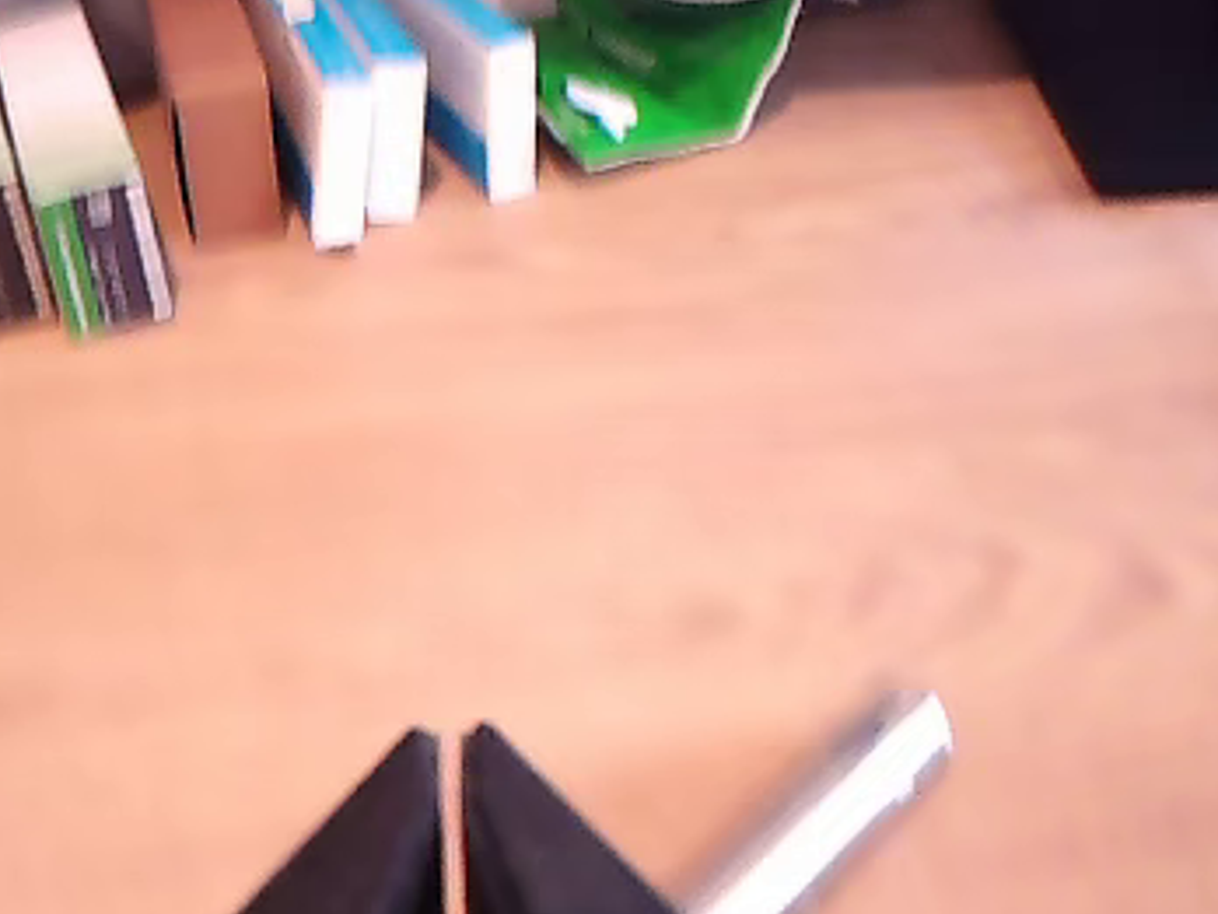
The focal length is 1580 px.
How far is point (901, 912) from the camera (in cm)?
27.9
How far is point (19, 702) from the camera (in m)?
0.340
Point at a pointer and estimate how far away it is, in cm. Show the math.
Pixel: (820, 821)
Opposite edges: (792, 789), (856, 853)
Apparent size = √((856 - 792)² + (853 - 789)²) = 91 px
Physical size ≈ 1.6 cm
Distance = focal length × physical size / apparent size = 1580 × 1.6 / 91 = 27.8 cm
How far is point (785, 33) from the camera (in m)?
0.507
